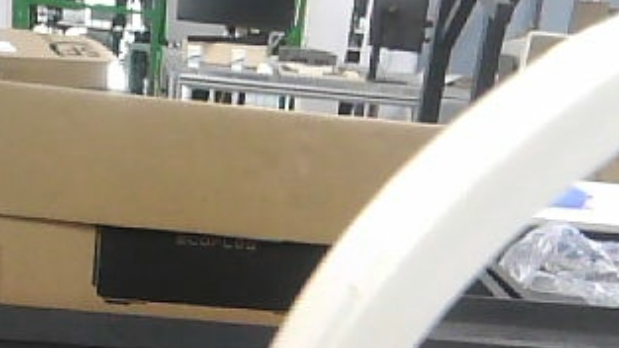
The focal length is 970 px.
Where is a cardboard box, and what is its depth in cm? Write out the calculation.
Pixel: (125, 202)
Edges: (192, 317), (214, 105)
Size in pixels = √((214 - 192)² + (317 - 105)²) = 213 px
Real size ≈ 21.1 cm
Depth = focal length · real size / size in pixels = 970 · 21.1 / 213 = 96.1 cm
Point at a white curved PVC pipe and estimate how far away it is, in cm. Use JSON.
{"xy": [578, 103], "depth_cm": 8.2}
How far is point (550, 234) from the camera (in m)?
1.828
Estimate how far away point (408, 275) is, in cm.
8.4
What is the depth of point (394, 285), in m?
0.084
